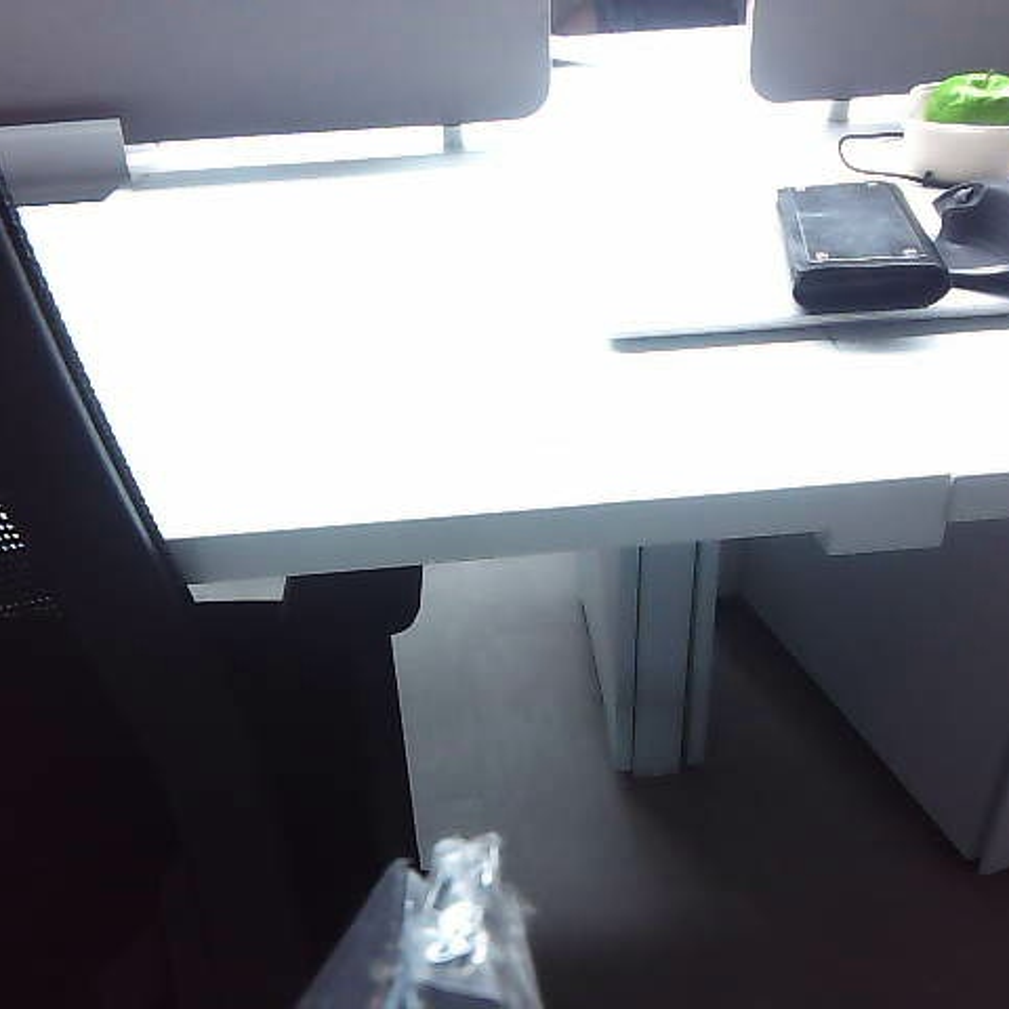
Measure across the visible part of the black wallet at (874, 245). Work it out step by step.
Real size ≈ 8.3 cm
Endpoints: (787, 251), (932, 242)
Size in pixels = √((932 - 787)² + (251 - 242)²) = 145 px
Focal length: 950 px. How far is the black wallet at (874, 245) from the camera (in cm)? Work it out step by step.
Depth = focal length · real size / size in pixels = 950 · 8.3 / 145 = 54.4 cm
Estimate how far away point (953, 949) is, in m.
1.134
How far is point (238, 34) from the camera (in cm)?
99.0
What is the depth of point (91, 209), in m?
0.897
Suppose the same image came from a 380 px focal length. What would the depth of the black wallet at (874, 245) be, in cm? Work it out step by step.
Depth = focal length · real size / size in pixels = 380 · 8.3 / 145 = 21.8 cm
